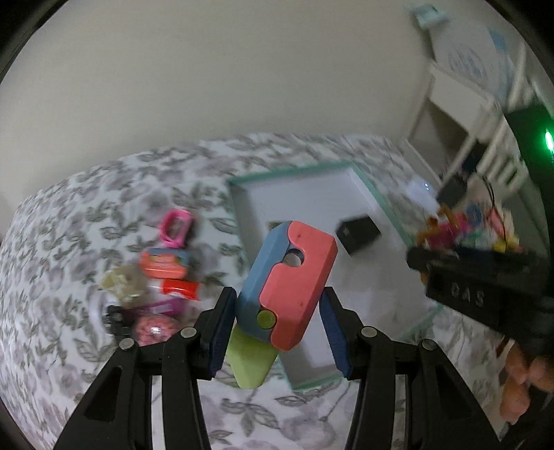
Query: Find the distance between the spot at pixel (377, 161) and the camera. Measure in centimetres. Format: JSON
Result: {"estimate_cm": 42.5}
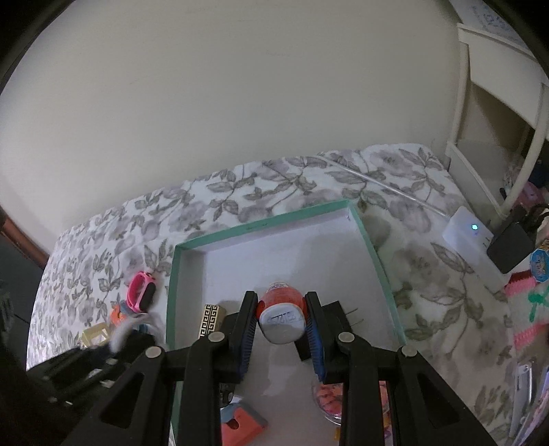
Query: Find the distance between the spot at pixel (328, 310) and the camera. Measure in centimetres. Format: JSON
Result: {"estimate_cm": 17.4}
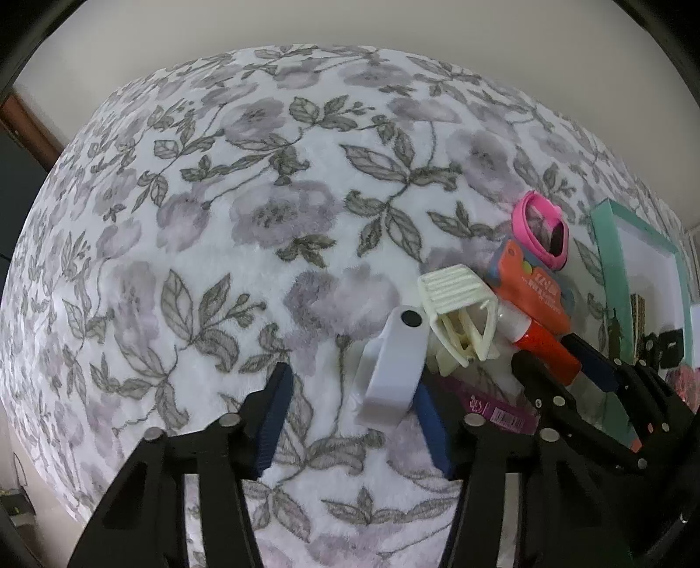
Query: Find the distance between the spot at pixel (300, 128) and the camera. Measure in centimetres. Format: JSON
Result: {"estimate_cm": 19.3}
